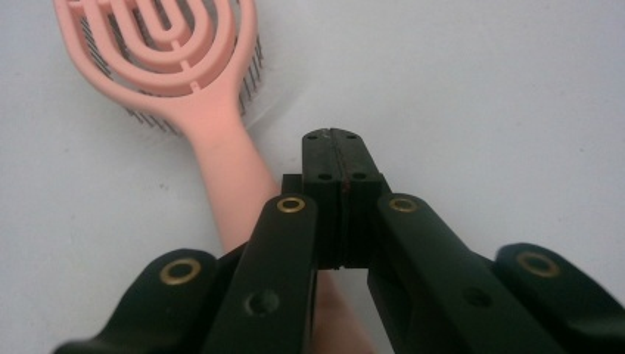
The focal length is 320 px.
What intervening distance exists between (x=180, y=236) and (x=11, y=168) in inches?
3.67

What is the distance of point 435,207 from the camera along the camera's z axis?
120 mm

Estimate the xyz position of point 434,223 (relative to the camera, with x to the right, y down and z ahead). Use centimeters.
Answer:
(2.8, 1.0, 7.3)

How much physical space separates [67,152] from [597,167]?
0.732 feet

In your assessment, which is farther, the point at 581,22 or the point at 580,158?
the point at 581,22

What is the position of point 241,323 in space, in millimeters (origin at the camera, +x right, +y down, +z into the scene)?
(-11, 22, 49)

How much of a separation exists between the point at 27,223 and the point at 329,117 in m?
0.136

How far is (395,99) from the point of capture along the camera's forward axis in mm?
140

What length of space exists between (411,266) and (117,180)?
0.428 ft

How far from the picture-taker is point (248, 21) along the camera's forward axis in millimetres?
123

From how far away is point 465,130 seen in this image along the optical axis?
5.16 inches

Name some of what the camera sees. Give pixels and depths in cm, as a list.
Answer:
- pink brush [196,95]: 11.7 cm

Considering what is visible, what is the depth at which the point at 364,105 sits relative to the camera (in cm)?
14.0

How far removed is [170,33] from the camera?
12.3 cm

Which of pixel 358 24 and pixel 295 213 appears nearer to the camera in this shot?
pixel 295 213

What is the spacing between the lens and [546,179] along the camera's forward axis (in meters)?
0.120

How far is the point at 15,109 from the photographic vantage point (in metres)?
0.160

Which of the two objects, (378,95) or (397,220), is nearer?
(397,220)
